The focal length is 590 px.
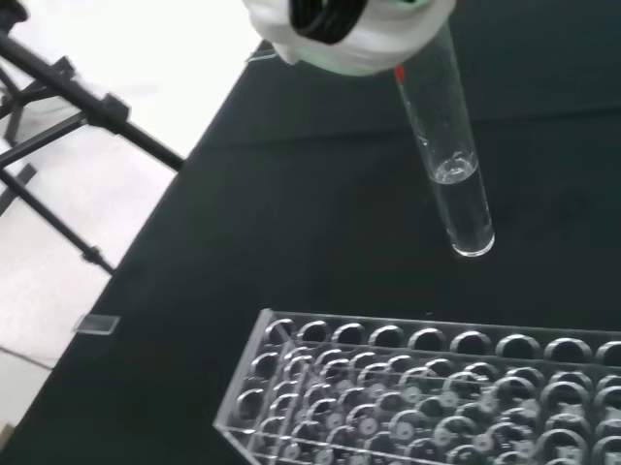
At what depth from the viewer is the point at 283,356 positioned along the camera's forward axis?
43.0cm

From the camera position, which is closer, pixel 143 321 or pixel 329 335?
pixel 329 335

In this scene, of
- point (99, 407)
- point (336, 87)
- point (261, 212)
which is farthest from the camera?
point (336, 87)

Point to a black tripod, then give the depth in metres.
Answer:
[68, 125], 0.700 metres

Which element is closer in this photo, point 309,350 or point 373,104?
point 309,350

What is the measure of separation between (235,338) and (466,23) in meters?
0.452

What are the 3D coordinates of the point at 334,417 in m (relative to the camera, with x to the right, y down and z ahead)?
(0.014, 0.121, 0.389)

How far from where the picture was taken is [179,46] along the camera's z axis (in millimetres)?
2244

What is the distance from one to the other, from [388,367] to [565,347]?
4.40 inches

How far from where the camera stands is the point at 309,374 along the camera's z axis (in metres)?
0.419

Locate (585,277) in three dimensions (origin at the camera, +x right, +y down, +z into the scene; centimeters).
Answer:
(18.5, 3.0, 40.6)

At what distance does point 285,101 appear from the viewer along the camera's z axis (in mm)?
698

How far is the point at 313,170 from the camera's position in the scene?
1.933ft

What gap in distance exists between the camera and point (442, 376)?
1.264 ft

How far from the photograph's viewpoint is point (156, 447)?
427 mm

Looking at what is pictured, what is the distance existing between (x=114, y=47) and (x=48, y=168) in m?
0.541

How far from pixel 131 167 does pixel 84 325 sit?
5.103 feet

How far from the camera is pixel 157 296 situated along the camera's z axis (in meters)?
0.537
